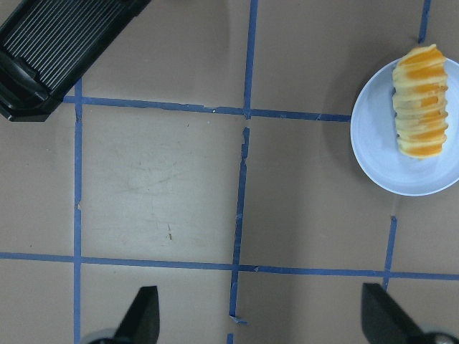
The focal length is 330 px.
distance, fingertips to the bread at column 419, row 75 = 15.5 in
